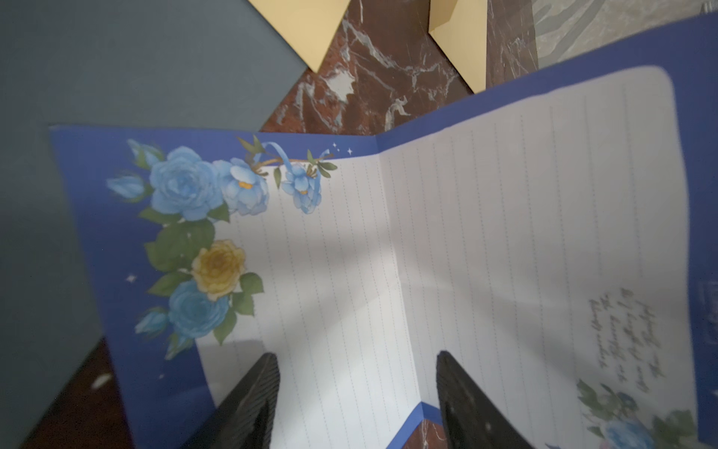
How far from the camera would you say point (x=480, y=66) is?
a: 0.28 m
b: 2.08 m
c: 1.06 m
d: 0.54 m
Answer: a
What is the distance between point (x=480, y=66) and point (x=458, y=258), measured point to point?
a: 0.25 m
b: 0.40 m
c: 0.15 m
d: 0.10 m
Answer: a
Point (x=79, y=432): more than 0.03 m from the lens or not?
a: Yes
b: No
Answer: a
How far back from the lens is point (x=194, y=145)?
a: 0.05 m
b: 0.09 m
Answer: b
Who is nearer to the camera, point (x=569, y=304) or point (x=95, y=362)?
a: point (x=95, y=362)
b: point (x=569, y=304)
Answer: a
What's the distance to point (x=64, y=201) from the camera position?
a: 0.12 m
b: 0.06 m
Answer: b
